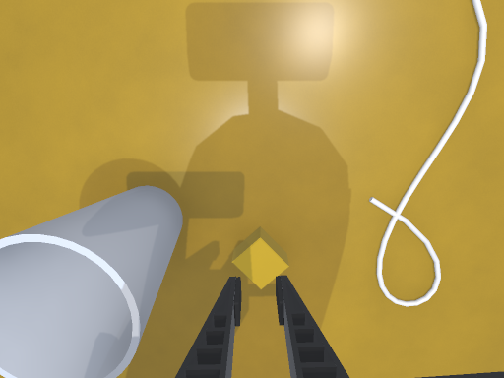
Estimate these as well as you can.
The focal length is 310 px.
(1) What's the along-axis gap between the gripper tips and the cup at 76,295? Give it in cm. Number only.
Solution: 3.8
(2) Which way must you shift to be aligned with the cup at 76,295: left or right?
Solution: left
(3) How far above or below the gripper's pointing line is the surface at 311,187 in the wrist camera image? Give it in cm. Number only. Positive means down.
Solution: -1.1
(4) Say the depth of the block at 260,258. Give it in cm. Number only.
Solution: 21.3
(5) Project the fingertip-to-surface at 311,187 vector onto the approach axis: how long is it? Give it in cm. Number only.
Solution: 10.4
